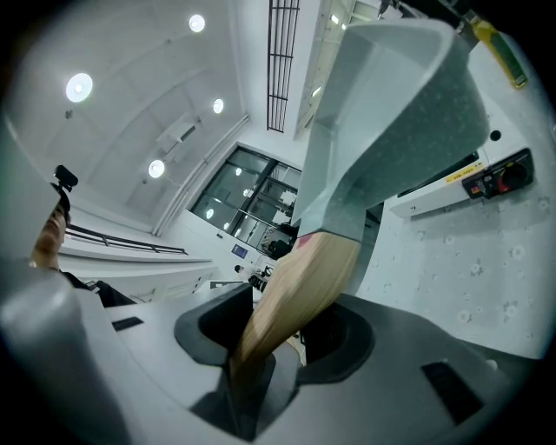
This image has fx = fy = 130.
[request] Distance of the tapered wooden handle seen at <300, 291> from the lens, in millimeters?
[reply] 60mm.
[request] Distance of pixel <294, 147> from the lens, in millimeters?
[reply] 4852mm.
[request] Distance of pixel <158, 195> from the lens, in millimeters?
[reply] 3637mm.
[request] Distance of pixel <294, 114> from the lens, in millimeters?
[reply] 3933mm.
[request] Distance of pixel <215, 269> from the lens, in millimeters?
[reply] 3810mm.
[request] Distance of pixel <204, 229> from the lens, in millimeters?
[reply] 4044mm.
